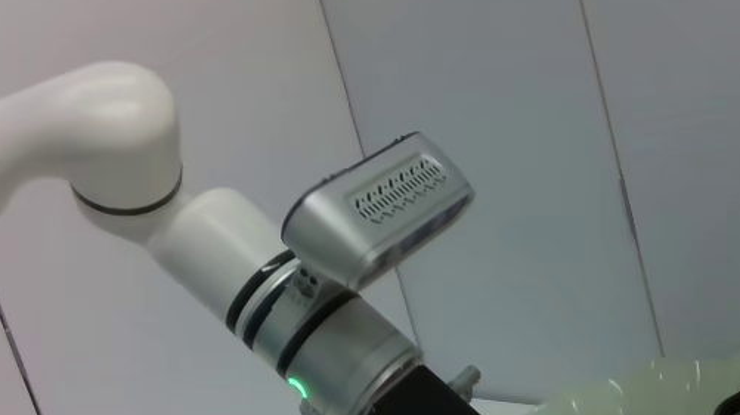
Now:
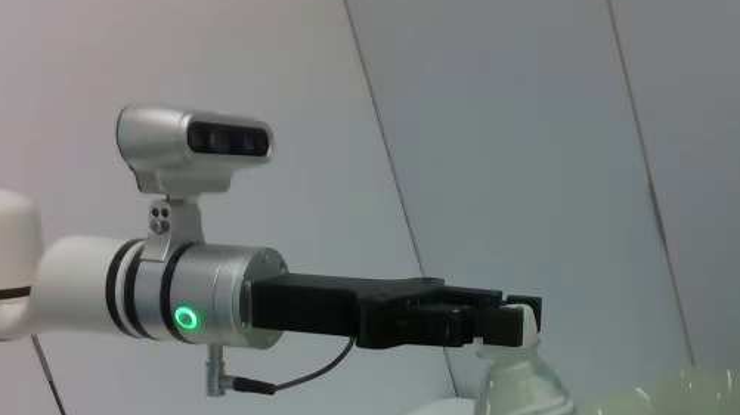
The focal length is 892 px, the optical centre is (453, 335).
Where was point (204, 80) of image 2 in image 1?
[179, 78]
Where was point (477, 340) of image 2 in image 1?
moved
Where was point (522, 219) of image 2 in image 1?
[495, 216]
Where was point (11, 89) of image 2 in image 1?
out of view
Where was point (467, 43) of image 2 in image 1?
[441, 43]
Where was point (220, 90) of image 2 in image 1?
[196, 88]
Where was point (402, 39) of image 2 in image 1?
[377, 39]
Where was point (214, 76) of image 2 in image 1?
[190, 74]
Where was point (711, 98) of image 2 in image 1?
[679, 96]
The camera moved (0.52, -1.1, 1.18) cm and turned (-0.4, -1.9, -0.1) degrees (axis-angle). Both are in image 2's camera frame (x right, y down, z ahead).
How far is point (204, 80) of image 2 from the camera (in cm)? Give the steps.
In image 1: (179, 78)
Lens distortion: small
With the camera's turn undone = (179, 78) rotated by (0.4, 1.9, 0.1) degrees = (211, 73)
Disparity in x = 211 - 204 = 7 px, too small to triangulate
Depth ≈ 89.3 cm
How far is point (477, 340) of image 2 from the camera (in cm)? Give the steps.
In image 1: it moved, so can't triangulate
Depth ≈ 45.4 cm
